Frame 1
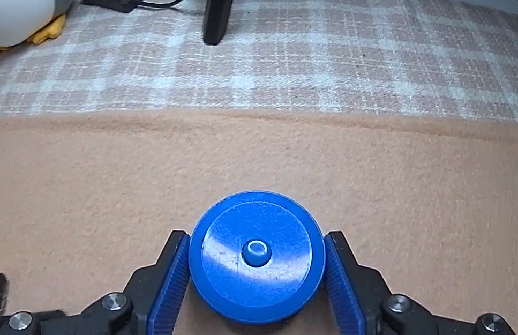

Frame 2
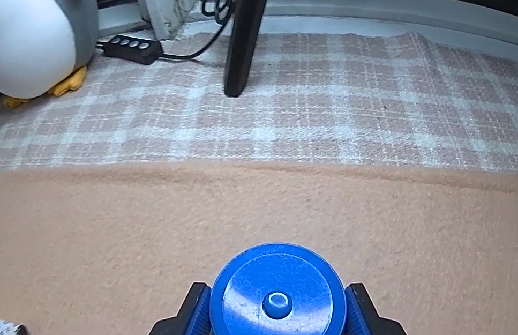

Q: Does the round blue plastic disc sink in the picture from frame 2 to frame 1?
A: no
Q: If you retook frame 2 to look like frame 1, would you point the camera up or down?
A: down
